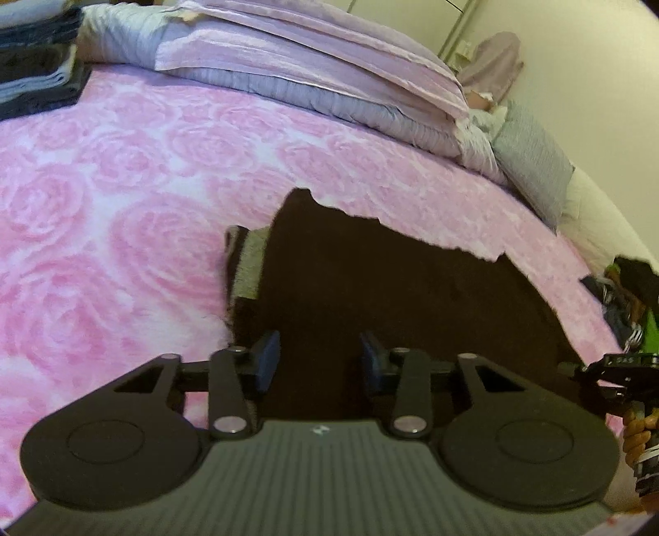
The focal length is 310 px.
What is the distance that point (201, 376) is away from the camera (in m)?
0.09

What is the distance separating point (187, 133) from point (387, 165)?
1.170 ft

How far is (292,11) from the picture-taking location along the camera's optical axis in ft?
1.51

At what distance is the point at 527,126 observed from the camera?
878mm

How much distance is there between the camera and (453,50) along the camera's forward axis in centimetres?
180.4

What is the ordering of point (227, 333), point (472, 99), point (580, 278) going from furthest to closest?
1. point (472, 99)
2. point (580, 278)
3. point (227, 333)

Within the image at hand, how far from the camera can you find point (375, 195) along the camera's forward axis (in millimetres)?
431

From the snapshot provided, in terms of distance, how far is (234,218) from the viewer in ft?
0.90

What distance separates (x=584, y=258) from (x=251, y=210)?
1190mm

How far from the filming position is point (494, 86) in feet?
4.86

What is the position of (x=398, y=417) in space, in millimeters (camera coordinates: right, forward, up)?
(17, 63, -35)

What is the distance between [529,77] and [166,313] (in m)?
2.05

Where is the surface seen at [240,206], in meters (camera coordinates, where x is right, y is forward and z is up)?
(-0.081, 0.289, 0.055)

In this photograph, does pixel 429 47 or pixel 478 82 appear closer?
pixel 478 82

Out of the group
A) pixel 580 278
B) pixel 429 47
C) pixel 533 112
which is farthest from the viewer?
pixel 429 47

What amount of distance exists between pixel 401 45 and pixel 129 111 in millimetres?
579

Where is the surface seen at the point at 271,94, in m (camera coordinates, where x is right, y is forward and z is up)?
(-0.107, 0.559, 0.344)

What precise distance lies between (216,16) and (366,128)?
42.3 cm

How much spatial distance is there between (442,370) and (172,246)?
20.7 centimetres

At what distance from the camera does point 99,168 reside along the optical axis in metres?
0.24

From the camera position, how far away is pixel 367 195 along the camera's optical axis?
0.42 metres

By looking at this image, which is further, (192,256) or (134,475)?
(192,256)

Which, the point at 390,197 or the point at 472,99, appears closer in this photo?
the point at 390,197
